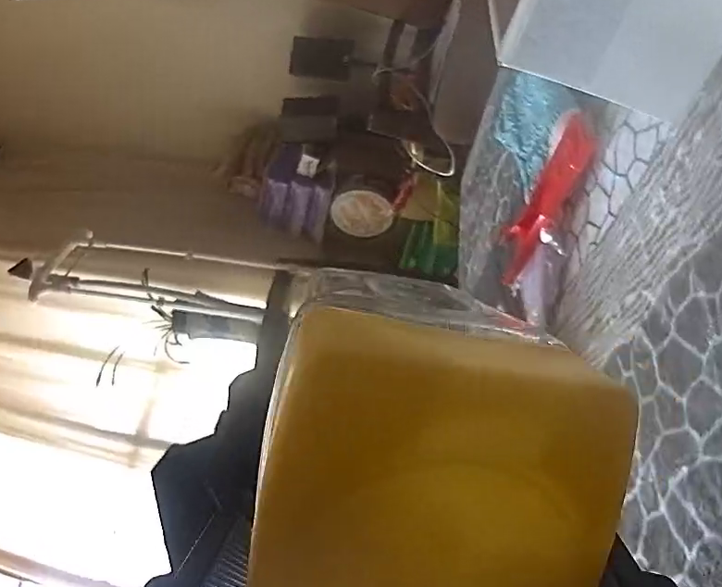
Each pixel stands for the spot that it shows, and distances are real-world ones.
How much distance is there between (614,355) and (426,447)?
0.268 metres

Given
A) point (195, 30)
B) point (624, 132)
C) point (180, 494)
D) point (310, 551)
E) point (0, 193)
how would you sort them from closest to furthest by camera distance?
1. point (310, 551)
2. point (180, 494)
3. point (624, 132)
4. point (195, 30)
5. point (0, 193)

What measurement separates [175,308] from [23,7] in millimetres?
1632

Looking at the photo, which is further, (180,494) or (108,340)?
(108,340)

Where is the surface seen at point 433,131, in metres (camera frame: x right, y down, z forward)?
(0.188, -0.437, 1.485)

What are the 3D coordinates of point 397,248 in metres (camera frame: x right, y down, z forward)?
(0.143, -0.179, 2.262)

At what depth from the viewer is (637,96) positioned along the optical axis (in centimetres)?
24.6

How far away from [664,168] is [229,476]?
27.0 centimetres

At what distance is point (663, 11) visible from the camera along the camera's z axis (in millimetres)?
207

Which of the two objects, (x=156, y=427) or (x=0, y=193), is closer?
(x=156, y=427)

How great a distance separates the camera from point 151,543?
5.307 ft

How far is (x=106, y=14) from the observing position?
2.005 meters

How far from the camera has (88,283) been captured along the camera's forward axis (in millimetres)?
1542

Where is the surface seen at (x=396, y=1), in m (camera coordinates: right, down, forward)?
(0.097, -0.962, 1.694)

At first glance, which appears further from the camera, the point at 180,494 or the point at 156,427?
the point at 156,427

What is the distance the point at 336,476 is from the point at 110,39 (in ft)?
8.356

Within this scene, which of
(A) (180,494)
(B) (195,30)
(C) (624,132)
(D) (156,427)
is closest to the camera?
(A) (180,494)

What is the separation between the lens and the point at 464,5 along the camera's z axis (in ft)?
3.936

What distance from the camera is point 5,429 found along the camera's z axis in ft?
5.697

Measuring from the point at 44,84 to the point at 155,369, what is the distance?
150.9cm

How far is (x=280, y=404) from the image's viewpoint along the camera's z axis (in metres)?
0.081

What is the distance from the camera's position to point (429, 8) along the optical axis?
167.6 centimetres

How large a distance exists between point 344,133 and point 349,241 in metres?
0.430
